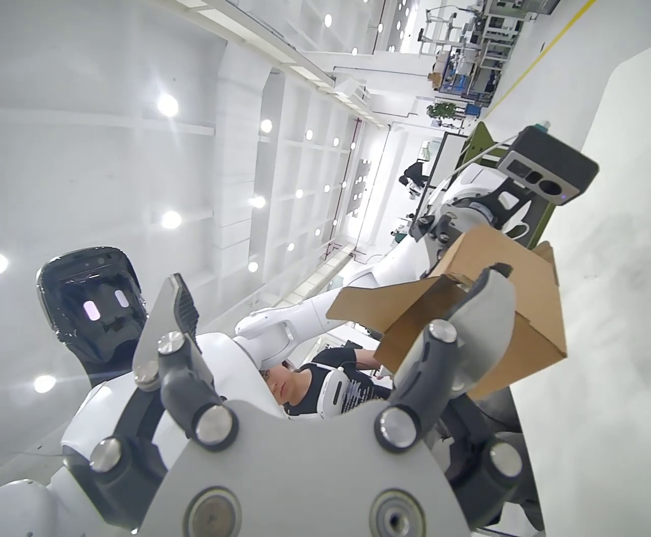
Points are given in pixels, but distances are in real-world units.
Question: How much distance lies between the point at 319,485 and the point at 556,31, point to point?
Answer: 3.40m

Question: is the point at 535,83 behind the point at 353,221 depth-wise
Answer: nope

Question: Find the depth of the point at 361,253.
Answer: 6.47m

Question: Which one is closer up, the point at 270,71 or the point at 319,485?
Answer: the point at 319,485

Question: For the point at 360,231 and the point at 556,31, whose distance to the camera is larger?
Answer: the point at 360,231

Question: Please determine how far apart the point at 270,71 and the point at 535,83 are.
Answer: 3.86m

